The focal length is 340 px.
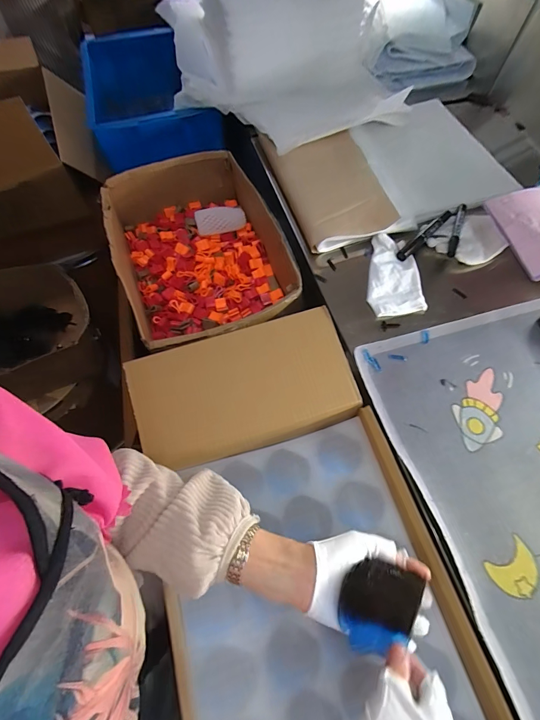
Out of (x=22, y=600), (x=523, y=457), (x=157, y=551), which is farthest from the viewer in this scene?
(x=523, y=457)

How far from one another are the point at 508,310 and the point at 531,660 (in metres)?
0.44

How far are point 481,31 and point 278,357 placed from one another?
0.98m

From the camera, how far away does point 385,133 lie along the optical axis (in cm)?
70.0

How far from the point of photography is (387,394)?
0.48 meters

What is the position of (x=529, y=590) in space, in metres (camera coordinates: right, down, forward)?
(0.283, 0.252, 0.373)

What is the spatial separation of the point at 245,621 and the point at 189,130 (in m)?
0.94

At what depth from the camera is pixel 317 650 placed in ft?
1.32

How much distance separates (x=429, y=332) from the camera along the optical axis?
517 mm

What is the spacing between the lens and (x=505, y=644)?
35.4 cm

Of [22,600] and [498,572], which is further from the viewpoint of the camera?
[498,572]

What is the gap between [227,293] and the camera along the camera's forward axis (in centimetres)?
67.7

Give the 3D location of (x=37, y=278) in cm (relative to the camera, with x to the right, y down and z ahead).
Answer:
(-63.3, -22.1, 92.8)

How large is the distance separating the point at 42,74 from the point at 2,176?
421 millimetres

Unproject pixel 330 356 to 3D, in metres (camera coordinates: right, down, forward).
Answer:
(0.085, -0.005, 0.477)

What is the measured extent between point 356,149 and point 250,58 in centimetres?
35.3

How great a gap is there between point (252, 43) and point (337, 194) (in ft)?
1.38

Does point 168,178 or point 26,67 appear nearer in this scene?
point 168,178

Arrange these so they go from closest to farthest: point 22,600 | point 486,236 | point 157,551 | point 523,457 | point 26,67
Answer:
point 22,600 < point 157,551 < point 523,457 < point 486,236 < point 26,67

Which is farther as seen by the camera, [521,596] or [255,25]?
[255,25]

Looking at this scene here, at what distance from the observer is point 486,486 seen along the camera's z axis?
418 millimetres

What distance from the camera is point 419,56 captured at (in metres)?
0.81

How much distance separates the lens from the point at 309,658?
39.9 cm
